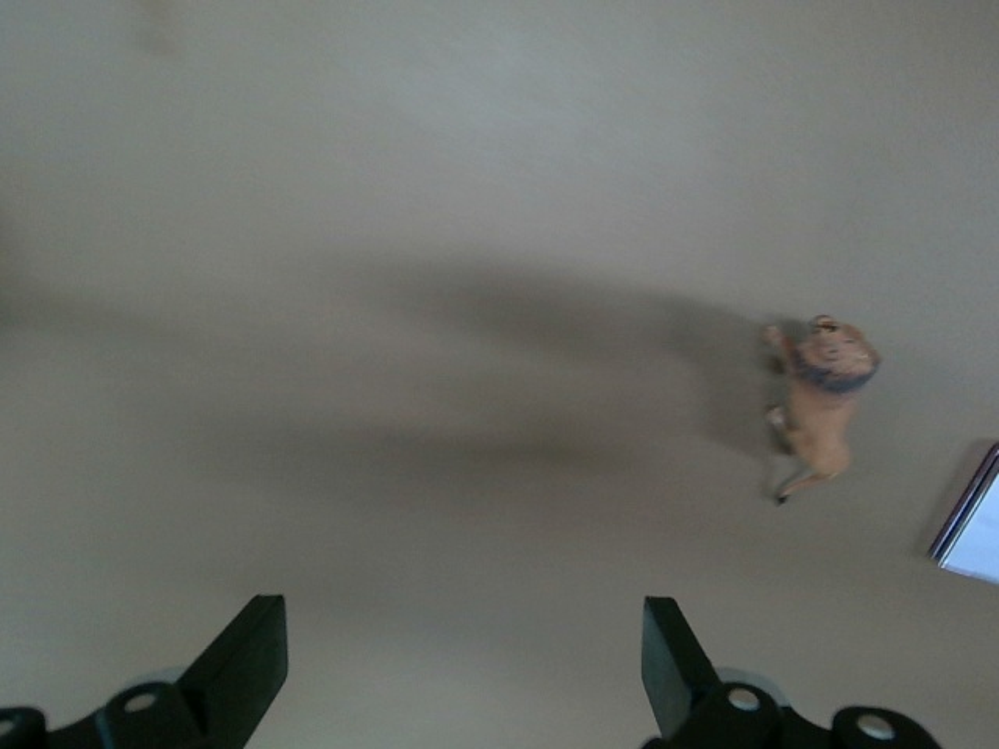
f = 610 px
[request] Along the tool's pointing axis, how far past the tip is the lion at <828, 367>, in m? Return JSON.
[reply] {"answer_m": 0.132}
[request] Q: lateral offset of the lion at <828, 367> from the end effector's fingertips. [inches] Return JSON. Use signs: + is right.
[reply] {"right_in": 6.5}
